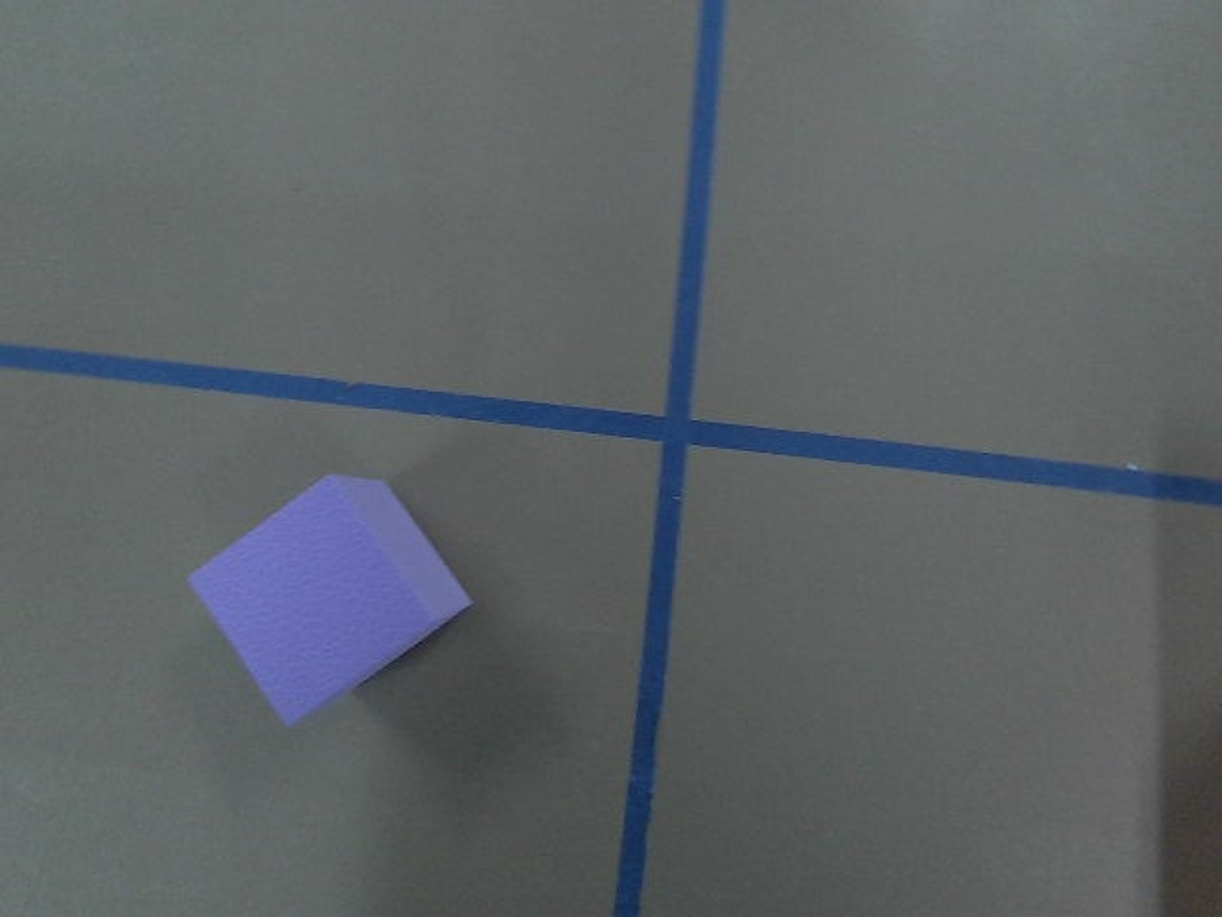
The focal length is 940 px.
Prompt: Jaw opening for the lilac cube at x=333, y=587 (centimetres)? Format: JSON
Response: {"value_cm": 7}

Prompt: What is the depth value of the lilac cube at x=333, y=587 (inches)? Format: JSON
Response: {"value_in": 12}

